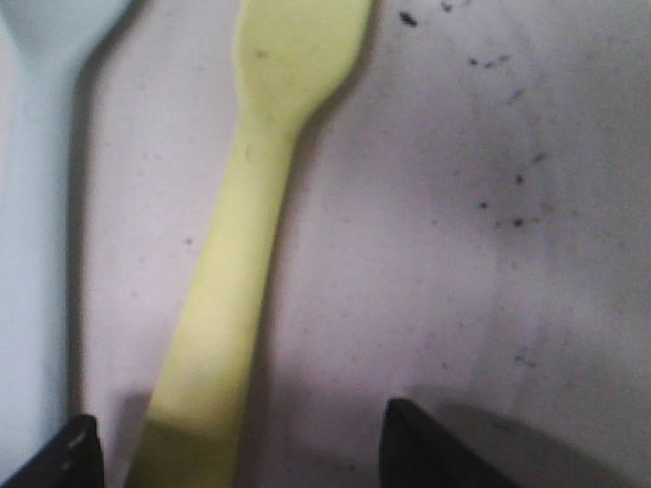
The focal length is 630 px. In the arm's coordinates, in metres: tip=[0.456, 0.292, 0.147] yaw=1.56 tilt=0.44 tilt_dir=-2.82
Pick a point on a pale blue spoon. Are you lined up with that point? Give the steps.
Pale blue spoon: pixel (55, 27)
Where the gripper would land: (257, 448)
Offset right in the image ≈ -0.038 m
Offset up in the image ≈ 0.084 m
Image right, in the arm's axes = (cos(yaw), sin(yaw)) = (cos(1.56), sin(1.56)) = (0.011, 1.000)
Image up, in the arm's axes = (-sin(yaw), cos(yaw)) = (-1.000, 0.011)
Move = offset right * image right + offset up * image up = -0.038 * (0.011, 1.000) + 0.084 * (-1.000, 0.011) = (-0.084, -0.037) m
New position = tip + move = (0.456, 0.292) + (-0.084, -0.037) = (0.372, 0.255) m
Length of the move = sqrt((-0.084)^2 + (-0.037)^2) = 0.092 m
Lined up (within 0.02 m)? 0.092 >= 0.02, so no
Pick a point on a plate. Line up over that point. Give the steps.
Plate: pixel (464, 249)
Where the gripper would land: (257, 448)
Offset right in the image ≈ 0.040 m
Offset up in the image ≈ 0.037 m
Image right, in the arm's axes = (cos(yaw), sin(yaw)) = (cos(1.56), sin(1.56)) = (0.011, 1.000)
Image up, in the arm's axes = (-sin(yaw), cos(yaw)) = (-1.000, 0.011)
Move = offset right * image right + offset up * image up = 0.040 * (0.011, 1.000) + 0.037 * (-1.000, 0.011) = (-0.037, 0.040) m
New position = tip + move = (0.456, 0.292) + (-0.037, 0.040) = (0.419, 0.332) m
Length of the move = sqrt((-0.037)^2 + 0.040^2) = 0.054 m
Lined up before moving (within 0.02 m)? 0.054 >= 0.02, so no
